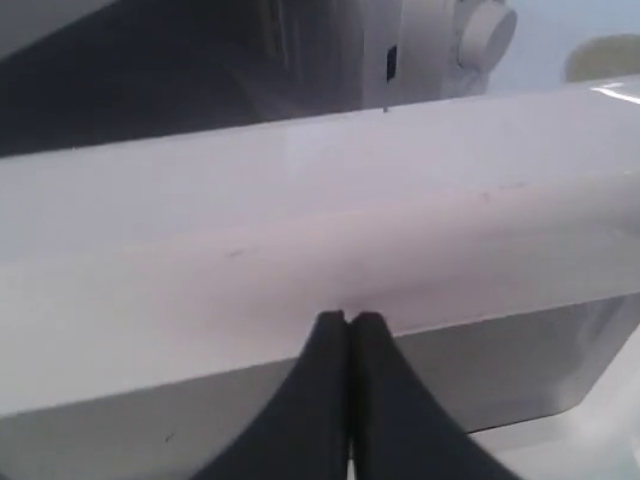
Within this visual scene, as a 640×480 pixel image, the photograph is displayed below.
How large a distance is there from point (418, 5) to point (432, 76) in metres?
0.04

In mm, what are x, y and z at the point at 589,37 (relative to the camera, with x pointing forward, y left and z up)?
(561, -263, 196)

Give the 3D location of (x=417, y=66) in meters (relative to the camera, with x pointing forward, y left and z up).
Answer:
(0.333, -0.056, 0.099)

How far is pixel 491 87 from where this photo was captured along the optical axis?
51.9cm

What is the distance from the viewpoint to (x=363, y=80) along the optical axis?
1.020 feet

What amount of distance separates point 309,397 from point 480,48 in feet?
0.99

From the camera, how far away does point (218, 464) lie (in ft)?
0.23

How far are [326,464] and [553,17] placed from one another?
62.3 centimetres

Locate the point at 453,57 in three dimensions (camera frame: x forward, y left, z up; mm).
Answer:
(332, -77, 105)

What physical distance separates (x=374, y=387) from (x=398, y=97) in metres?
0.28

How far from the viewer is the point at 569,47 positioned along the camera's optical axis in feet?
1.81

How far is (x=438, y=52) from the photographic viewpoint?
323 millimetres

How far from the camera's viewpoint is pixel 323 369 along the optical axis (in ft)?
0.30

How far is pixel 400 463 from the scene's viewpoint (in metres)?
0.07

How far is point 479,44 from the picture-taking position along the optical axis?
0.34 m

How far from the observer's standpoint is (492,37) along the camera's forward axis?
34.0 centimetres
